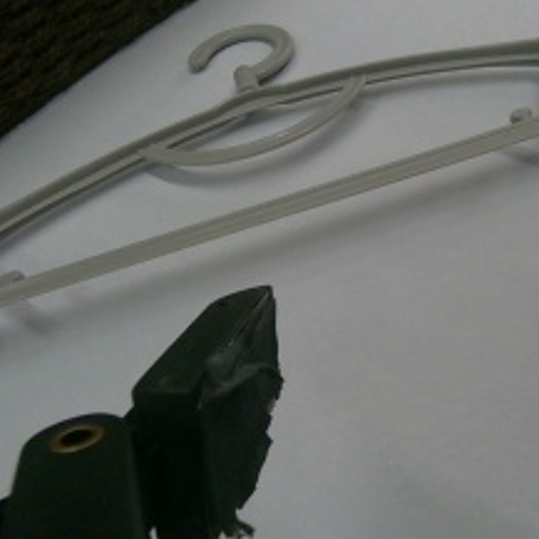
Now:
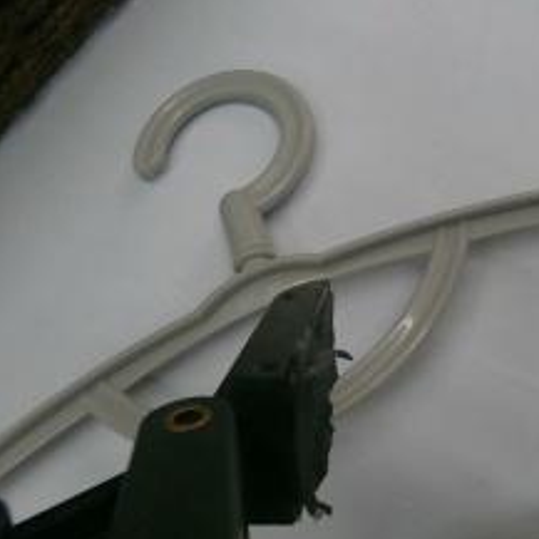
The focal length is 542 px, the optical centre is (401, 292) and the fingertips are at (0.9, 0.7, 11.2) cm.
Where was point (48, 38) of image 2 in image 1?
[150, 4]
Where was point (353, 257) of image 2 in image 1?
[305, 88]
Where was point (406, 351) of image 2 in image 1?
[321, 125]
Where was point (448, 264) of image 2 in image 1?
[351, 90]
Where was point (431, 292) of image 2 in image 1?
[338, 101]
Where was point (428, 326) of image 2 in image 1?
[336, 116]
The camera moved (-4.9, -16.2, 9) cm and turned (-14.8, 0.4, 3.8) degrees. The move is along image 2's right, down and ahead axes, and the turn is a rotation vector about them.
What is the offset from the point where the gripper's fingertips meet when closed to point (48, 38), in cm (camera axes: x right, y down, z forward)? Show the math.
Match in image 1: (150, 4)
Lens distortion: small
With the camera's turn undone = (150, 4) rotated by (14.8, -0.4, -3.8) degrees = (67, -188)
Shift in y = -188 - 38 = -226 px
Pixels from centre = -188 - 292 = -480 px
Depth = (focal length * move down - pixels from centre * move ahead) / shift = (542 * (-16.2) - (-480) * 9) / (-226) = (-8780.4 - (-4320)) / (-226) = -4460.4 / (-226) = 19.7 cm
Right of the camera ≈ -13.0 cm
Down from the camera ≈ -9.4 cm
Offset = (right, down, depth) - fingertips = (-13.0, -9.4, 19.7) - (0.9, 0.7, 11.2) = (-13.9, -10.1, 8.5) cm
Would closing now pinch that exact spot? no
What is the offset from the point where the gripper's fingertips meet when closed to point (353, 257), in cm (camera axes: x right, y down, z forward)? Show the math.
Match in image 1: (305, 88)
Lens distortion: small
With the camera's turn undone = (305, 88) rotated by (14.8, -0.4, -3.8) degrees = (266, -85)
Shift in y = -85 - 257 = -342 px
Pixels from centre = -85 - 292 = -377 px
Depth = (focal length * move down - pixels from centre * move ahead) / shift = (542 * (-16.2) - (-377) * 9) / (-342) = (-8780.4 - (-3393)) / (-342) = -5387.4 / (-342) = 15.8 cm
Right of the camera = (x - centre x) * depth / focal length = (353 - 401) * 15.8 / 542 = -1.4 cm
Down from the camera = (y - centre y) * depth / focal length = (257 - 292) * 15.8 / 542 = -1.0 cm
Offset = (right, down, depth) - fingertips = (-1.4, -1.0, 15.8) - (0.9, 0.7, 11.2) = (-2.3, -1.7, 4.6) cm
Would closing now pinch that exact spot? no
